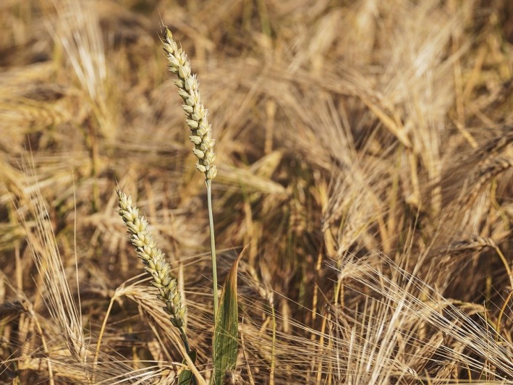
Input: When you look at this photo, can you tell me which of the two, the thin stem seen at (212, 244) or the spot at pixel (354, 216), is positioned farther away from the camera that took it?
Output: the spot at pixel (354, 216)
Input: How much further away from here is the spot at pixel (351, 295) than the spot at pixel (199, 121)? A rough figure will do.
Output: approximately 17 cm
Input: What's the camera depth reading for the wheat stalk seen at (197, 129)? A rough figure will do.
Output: approximately 48 cm
